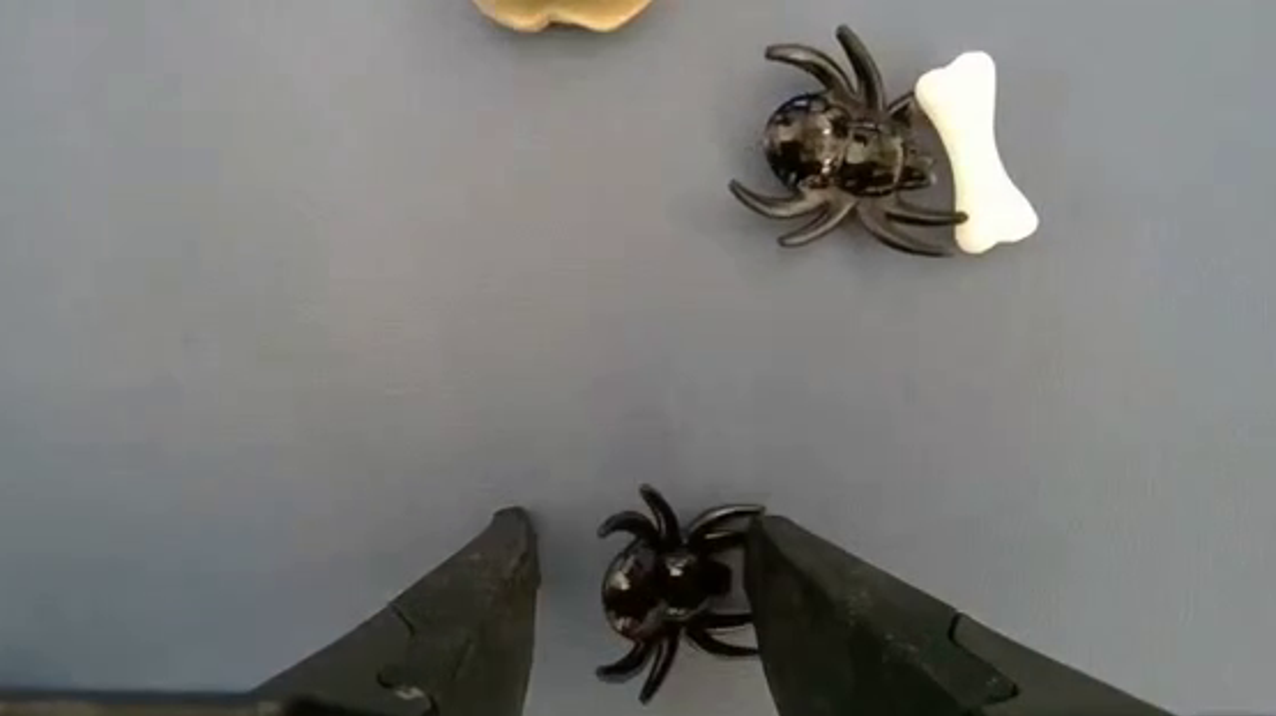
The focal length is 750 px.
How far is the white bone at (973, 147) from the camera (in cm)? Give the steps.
Physical size ≈ 2.4 cm
Edge pixels: (950, 64), (1000, 243)
Apparent size = √((1000 - 950)² + (243 - 64)²) = 186 px
Distance from the camera = focal length × physical size / apparent size = 750 × 2.4 / 186 = 9.7 cm
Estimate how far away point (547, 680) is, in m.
0.111
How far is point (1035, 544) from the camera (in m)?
0.106
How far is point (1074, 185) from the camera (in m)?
0.099
